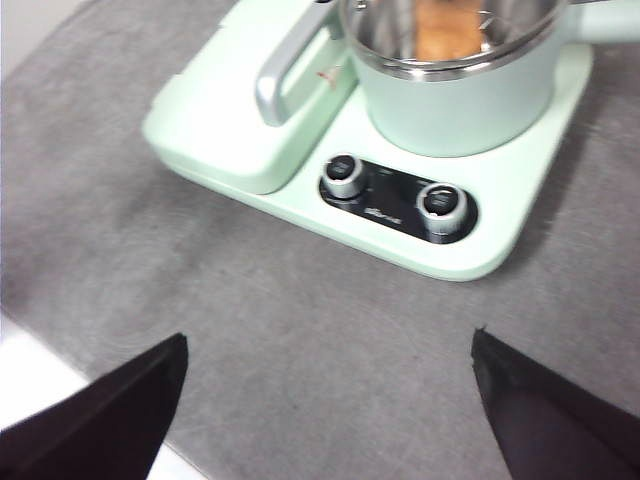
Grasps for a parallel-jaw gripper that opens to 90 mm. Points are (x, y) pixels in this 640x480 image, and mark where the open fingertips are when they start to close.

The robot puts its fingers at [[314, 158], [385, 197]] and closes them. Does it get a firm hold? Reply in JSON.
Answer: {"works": true}

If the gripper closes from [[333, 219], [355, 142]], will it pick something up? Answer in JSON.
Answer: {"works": false, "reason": "blocked"}

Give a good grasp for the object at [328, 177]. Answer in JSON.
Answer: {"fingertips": [[311, 161], [382, 199]]}

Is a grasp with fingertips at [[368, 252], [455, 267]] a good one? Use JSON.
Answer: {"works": false, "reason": "misses"}

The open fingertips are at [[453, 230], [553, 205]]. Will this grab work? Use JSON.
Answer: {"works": false, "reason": "finger_hits_object"}

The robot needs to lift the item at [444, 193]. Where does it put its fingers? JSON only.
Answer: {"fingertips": [[405, 216], [482, 207]]}

